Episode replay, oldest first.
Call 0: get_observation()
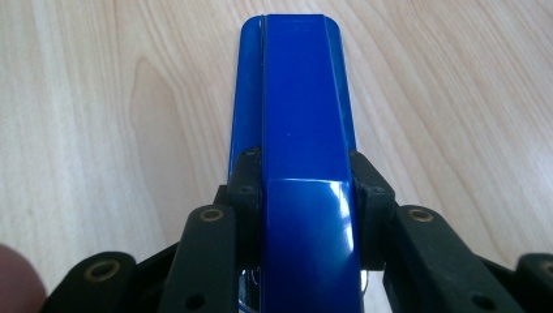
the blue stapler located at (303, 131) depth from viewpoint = 3.4 inches
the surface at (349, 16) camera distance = 6.0 inches
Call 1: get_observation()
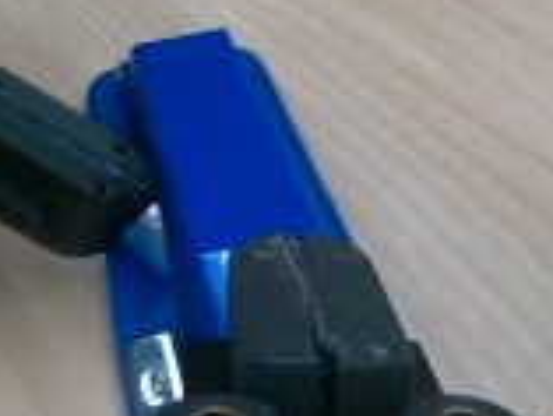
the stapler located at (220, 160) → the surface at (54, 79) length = 3.6 inches
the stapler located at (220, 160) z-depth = 5.8 inches
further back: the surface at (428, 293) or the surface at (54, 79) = The surface at (54, 79)
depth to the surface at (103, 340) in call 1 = 6.6 inches
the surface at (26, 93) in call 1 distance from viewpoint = 5.7 inches
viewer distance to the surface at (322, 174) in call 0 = 3.1 inches
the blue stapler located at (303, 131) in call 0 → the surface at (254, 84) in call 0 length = 1.8 inches
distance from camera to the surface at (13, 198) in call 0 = 5.0 inches
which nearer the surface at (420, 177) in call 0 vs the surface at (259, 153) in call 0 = The surface at (259, 153) in call 0
